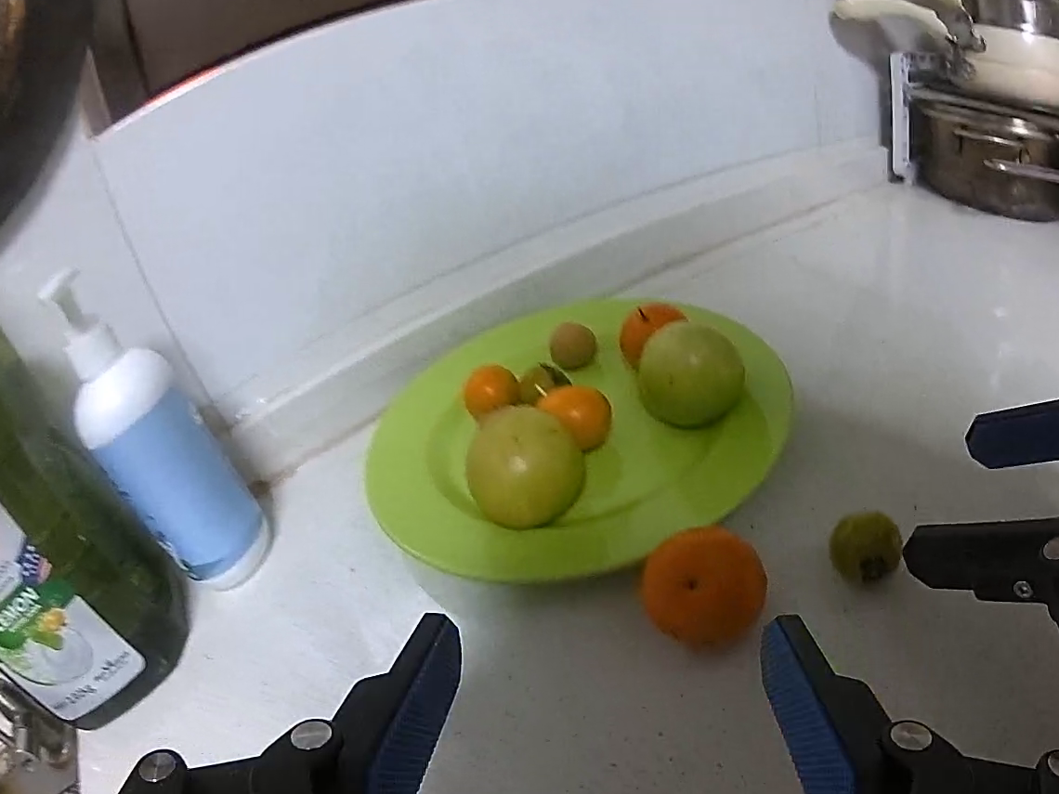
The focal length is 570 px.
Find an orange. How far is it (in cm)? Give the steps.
Pixel: (704, 585)
Endpoints: (660, 631), (748, 543)
Apparent size = sqrt((748 - 660)^2 + (631 - 543)^2) = 124 px
Actual size: about 4.1 cm
Depth = focal length * actual size / apparent size = 570 * 4.1 / 124 = 18.8 cm
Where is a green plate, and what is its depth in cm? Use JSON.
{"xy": [432, 535], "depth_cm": 23.8}
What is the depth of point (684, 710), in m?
0.180
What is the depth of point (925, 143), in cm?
49.8
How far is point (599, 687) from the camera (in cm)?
19.2
